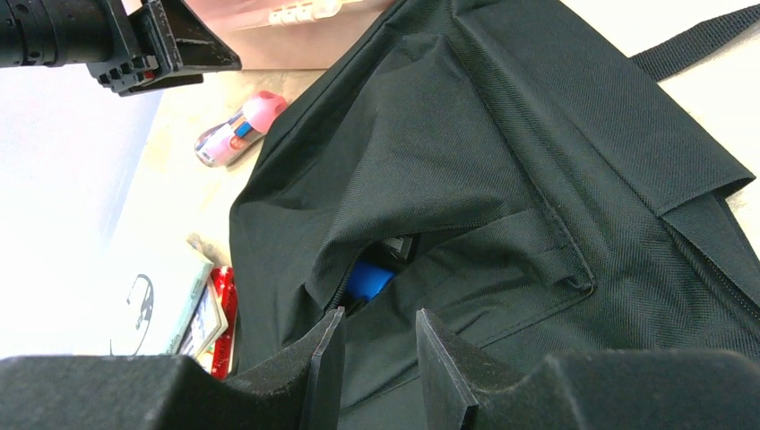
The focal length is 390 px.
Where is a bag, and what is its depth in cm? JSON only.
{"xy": [484, 138], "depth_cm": 20.2}
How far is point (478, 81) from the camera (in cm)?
22.4
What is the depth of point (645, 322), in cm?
17.9
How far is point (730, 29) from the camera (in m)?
0.215
